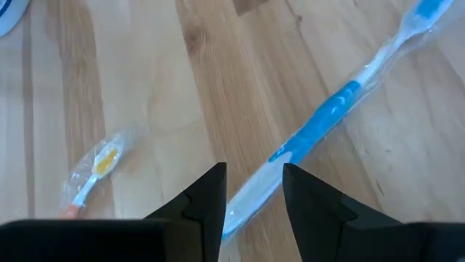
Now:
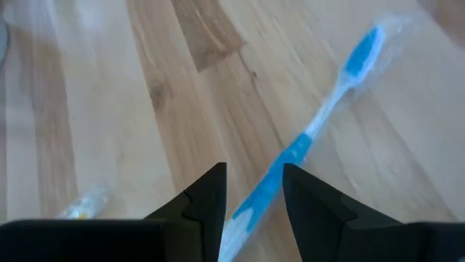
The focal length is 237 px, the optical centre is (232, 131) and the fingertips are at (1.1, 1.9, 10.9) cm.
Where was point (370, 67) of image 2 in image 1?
[447, 8]
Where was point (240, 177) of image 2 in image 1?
[278, 122]
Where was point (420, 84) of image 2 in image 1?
out of view
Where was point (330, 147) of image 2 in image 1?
[381, 94]
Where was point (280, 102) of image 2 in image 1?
[327, 47]
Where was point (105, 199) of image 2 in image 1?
[135, 139]
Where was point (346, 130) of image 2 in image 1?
[402, 77]
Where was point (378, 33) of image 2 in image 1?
out of view
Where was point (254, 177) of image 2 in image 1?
[295, 122]
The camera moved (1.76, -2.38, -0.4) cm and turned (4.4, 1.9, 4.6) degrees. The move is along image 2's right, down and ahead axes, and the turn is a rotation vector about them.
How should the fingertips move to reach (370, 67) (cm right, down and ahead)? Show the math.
In image 1: (447, 8)
Lens distortion: small
With the camera's turn undone = (447, 8) rotated by (-4.4, -1.9, -4.6) degrees = (416, 18)
Shift in y = 18 - 67 = -49 px
Pixels from centre = 18 - 131 = -113 px
Depth = (focal length * move down - pixels from centre * move ahead) / shift = (237 * (-2.38) - (-113) * (-0.4)) / (-49) = (-564.06 - 45.2) / (-49) = -609.26 / (-49) = 12.4 cm
Right of the camera = (x - centre x) * depth / focal length = (370 - 232) * 12.4 / 237 = 7.2 cm
Down from the camera = (y - centre y) * depth / focal length = (67 - 131) * 12.4 / 237 = -3.3 cm
From the fingertips = (right, down, depth) - fingertips = (7.2, -3.3, 12.4) - (1.1, 1.9, 10.9) = (6.1, -5.2, 1.5) cm
Between the fingers? no
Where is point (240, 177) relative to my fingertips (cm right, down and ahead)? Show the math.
In image 1: (278, 122)
Lens distortion: small
With the camera's turn undone = (278, 122) rotated by (-4.4, -1.9, -4.6) degrees = (270, 137)
Shift in y = 137 - 177 = -40 px
Pixels from centre = 137 - 131 = 6 px
Depth = (focal length * move down - pixels from centre * move ahead) / shift = (237 * (-2.38) - 6 * (-0.4)) / (-40) = (-564.06 - (-2.4)) / (-40) = -561.66 / (-40) = 14.0 cm
Right of the camera = (x - centre x) * depth / focal length = (240 - 232) * 14.0 / 237 = 0.5 cm
Down from the camera = (y - centre y) * depth / focal length = (177 - 131) * 14.0 / 237 = 2.7 cm
From the fingertips = (right, down, depth) - fingertips = (0.5, 2.7, 14.0) - (1.1, 1.9, 10.9) = (-0.6, 0.8, 3.1) cm
Between the fingers? no
